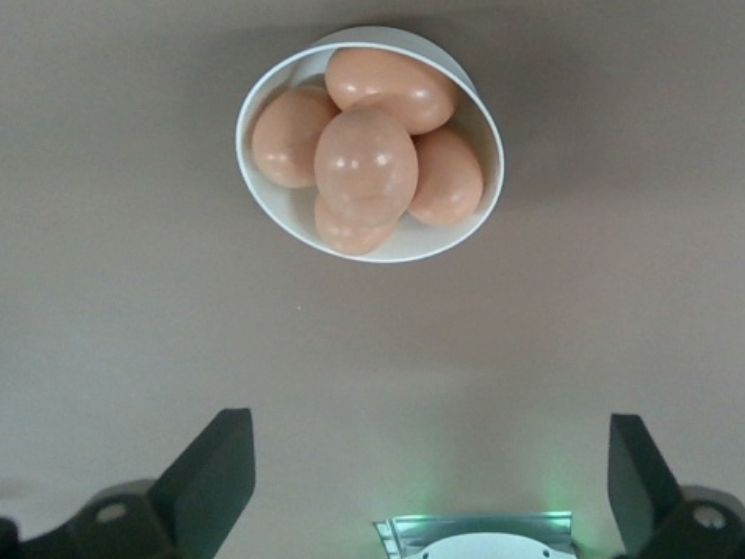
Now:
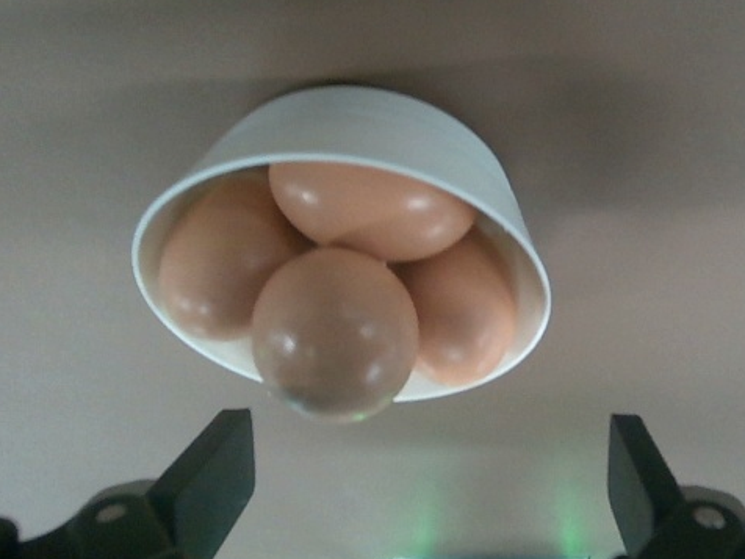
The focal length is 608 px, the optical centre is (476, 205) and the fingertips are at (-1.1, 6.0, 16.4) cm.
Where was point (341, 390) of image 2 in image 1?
[369, 194]
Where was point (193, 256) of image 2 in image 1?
[275, 123]
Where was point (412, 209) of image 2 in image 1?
[415, 96]
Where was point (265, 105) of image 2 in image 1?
[325, 36]
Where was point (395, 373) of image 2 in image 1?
[403, 192]
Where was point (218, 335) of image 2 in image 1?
[289, 180]
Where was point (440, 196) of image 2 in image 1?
[434, 84]
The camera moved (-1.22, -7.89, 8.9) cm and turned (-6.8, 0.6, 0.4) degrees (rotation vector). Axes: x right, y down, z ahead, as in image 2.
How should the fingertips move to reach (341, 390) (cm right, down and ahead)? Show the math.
Same point in image 1: (369, 194)
Lens distortion: small
Corrected for the turn = (369, 194) rotated by (6.8, -0.6, -0.4) degrees = (361, 122)
Disparity in y = 122 - 390 = -268 px
Pixels from centre = 122 - 205 = -83 px
Depth = (focal length * move down - pixels from centre * move ahead) / disparity = (608 * (-7.89) - (-83) * 8.9) / (-268) = (-4797.12 - (-738.7)) / (-268) = -4058.42 / (-268) = 15.1 cm
Right of the camera = (x - centre x) * depth / focal length = (341 - 476) * 15.1 / 608 = -3.4 cm
Down from the camera = (y - centre y) * depth / focal length = (390 - 205) * 15.1 / 608 = 4.6 cm
Offset = (right, down, depth) - fingertips = (-3.4, 4.6, 15.1) - (-1.1, 6.0, 16.4) = (-2.3, -1.4, -1.3) cm
Would the fingertips close on that exact spot? maybe
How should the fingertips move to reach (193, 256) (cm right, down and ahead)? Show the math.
Same point in image 1: (275, 123)
Lens distortion: small
Corrected for the turn = (275, 123) rotated by (6.8, -0.6, -0.4) degrees = (262, 49)
Disparity in y = 49 - 256 = -207 px
Pixels from centre = 49 - 205 = -156 px
Depth = (focal length * move down - pixels from centre * move ahead) / disparity = (608 * (-7.89) - (-156) * 8.9) / (-207) = (-4797.12 - (-1388.4)) / (-207) = -3408.72 / (-207) = 16.5 cm
Right of the camera = (x - centre x) * depth / focal length = (193 - 476) * 16.5 / 608 = -7.7 cm
Down from the camera = (y - centre y) * depth / focal length = (256 - 205) * 16.5 / 608 = 1.4 cm
Offset = (right, down, depth) - fingertips = (-7.7, 1.4, 16.5) - (-1.1, 6.0, 16.4) = (-6.6, -4.6, 0.1) cm
Would the fingertips close on that exact spot? no
